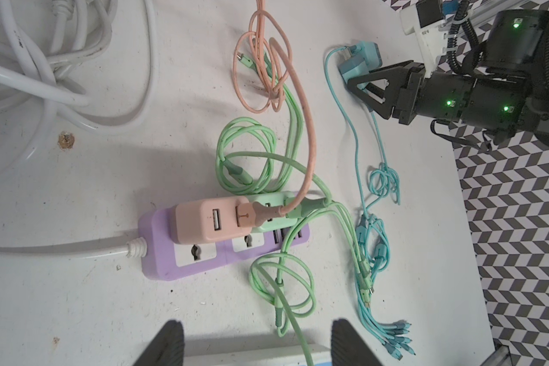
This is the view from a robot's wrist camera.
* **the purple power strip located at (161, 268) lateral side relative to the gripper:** left
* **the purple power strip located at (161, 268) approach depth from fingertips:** 4 inches
